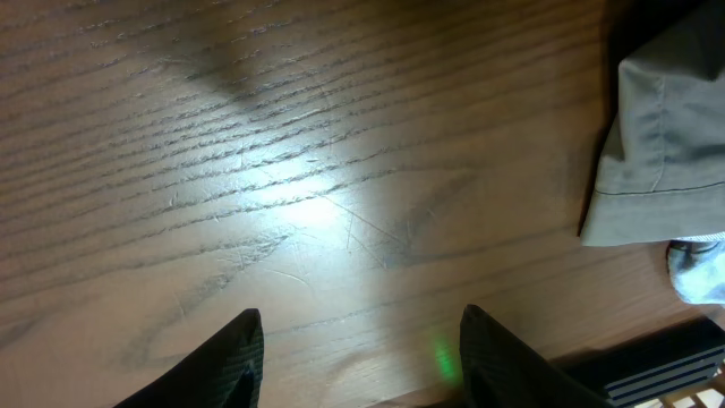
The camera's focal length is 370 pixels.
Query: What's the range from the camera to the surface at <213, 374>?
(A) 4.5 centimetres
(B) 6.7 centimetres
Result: (B) 6.7 centimetres
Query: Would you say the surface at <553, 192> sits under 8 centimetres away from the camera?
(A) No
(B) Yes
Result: (A) No
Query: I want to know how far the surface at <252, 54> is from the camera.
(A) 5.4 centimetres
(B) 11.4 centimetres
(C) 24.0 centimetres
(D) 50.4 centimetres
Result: (B) 11.4 centimetres
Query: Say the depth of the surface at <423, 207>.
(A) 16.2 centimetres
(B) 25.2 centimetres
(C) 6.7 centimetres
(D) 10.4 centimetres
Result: (A) 16.2 centimetres
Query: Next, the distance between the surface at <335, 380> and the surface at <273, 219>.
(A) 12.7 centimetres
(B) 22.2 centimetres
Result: (A) 12.7 centimetres
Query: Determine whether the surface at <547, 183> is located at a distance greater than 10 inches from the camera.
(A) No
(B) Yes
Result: (A) No
